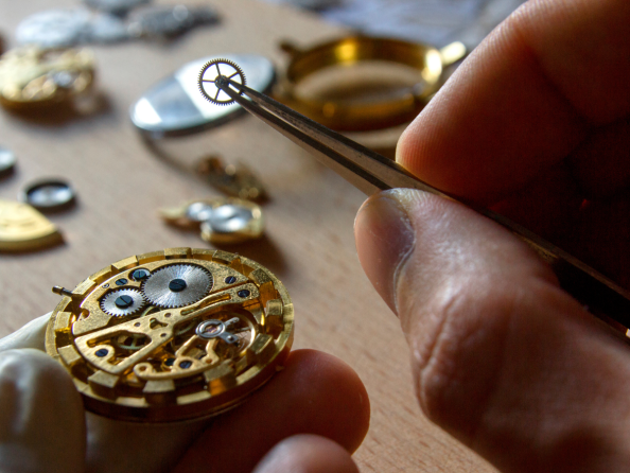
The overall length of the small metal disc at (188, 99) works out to 1.1 inches.
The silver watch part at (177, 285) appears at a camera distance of 4.6 inches.
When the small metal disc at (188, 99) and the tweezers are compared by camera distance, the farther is the small metal disc.
